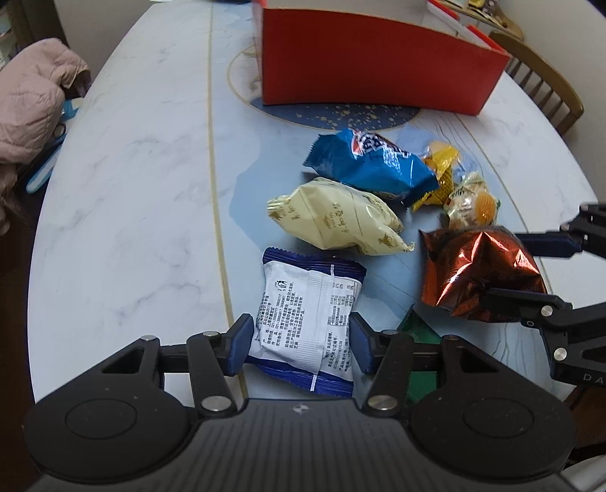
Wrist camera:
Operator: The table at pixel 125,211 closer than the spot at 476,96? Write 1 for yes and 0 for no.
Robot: 1
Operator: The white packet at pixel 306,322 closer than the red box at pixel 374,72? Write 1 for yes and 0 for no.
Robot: 1
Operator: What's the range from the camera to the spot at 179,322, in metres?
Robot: Somewhere near 0.168 metres.
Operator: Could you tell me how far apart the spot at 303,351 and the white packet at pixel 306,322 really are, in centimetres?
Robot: That's roughly 1.6 centimetres.
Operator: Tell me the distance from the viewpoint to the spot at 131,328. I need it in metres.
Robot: About 0.162 metres from the camera.
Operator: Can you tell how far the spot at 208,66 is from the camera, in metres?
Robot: The camera is 0.291 metres from the spot at 208,66.
